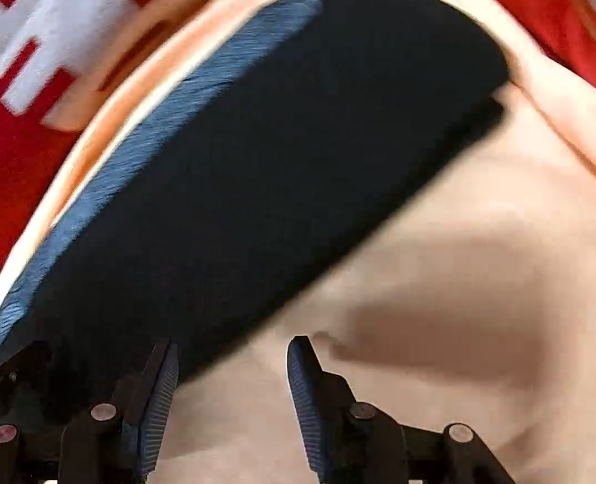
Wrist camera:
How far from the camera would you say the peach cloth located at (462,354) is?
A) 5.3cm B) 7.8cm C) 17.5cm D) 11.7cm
D
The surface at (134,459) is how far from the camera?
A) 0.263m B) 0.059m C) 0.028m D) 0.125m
B
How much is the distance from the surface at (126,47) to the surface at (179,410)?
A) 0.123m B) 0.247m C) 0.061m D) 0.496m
B
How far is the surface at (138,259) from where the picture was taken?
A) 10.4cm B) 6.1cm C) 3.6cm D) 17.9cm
D
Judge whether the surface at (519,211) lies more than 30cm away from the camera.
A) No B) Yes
A
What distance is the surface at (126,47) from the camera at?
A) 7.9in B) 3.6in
A
